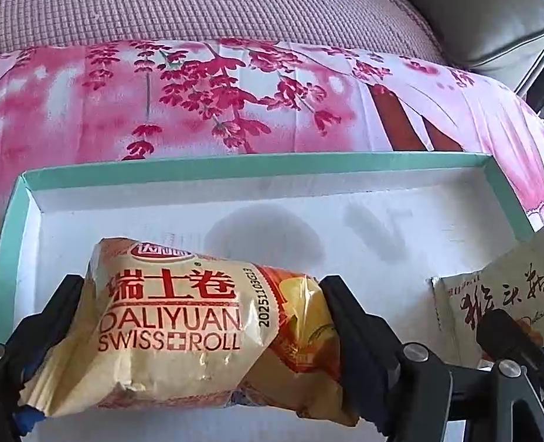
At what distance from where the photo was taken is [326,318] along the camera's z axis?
9.8cm

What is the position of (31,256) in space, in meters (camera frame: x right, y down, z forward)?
(-0.105, 0.018, 0.134)

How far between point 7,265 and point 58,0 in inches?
10.67

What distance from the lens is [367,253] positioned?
18.8 cm

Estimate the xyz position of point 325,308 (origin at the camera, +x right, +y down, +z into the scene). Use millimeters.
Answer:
(16, 25, 100)

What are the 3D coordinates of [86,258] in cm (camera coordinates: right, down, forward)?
(-8.2, 1.8, 14.5)

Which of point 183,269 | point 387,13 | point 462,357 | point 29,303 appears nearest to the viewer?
point 183,269

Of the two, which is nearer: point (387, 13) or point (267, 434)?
point (267, 434)

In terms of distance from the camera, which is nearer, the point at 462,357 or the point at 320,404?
the point at 320,404

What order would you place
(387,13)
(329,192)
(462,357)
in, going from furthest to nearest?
(387,13) → (329,192) → (462,357)

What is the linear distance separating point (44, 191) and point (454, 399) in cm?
16.9

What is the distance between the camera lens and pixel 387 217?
0.203 meters

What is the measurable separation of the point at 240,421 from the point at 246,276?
3.02 inches

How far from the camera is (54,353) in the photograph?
6.8cm

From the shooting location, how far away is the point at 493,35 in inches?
13.89

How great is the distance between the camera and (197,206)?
0.173 meters

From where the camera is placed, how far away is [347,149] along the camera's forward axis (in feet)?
0.735

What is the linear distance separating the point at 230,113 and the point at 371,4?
284 mm

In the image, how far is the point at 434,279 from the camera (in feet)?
0.623

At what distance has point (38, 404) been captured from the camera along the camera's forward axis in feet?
0.190

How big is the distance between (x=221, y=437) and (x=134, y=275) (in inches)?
3.44

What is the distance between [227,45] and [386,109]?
13.0 cm

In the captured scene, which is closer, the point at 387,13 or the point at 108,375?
the point at 108,375
